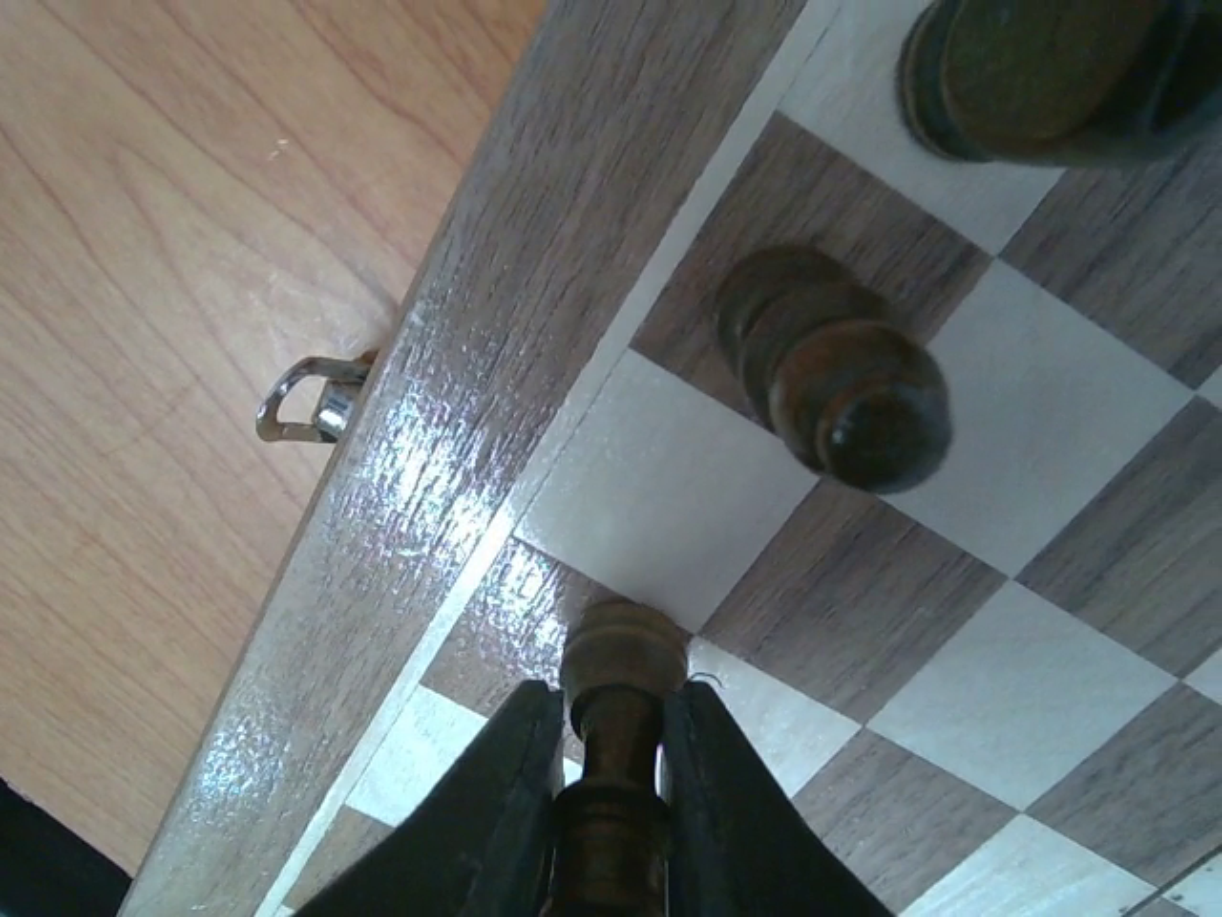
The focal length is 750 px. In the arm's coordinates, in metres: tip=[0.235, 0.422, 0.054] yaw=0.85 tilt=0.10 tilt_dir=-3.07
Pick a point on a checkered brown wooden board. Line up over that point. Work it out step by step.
Checkered brown wooden board: at (969, 663)
Spot straight below the gripper: (620, 722)
Gap right in the image ≈ 0.048 m
Gap up in the image ≈ 0.001 m
Image right, in the arm's axes = (cos(yaw), sin(yaw)) = (cos(0.85), sin(0.85)) = (0.660, 0.751)
Image up, in the arm's axes = (-sin(yaw), cos(yaw)) = (-0.751, 0.660)
Move = gap right × image right + gap up × image up = 0.048 × (0.660, 0.751) + 0.001 × (-0.751, 0.660) = (0.031, 0.037) m
Target = tip + move = (0.235, 0.422) + (0.031, 0.037) = (0.266, 0.459) m
Distance to move = √(0.031² + 0.037²) = 0.048 m
Lined up before the move (within 0.02 m)? 0.048 ≥ 0.02, so no
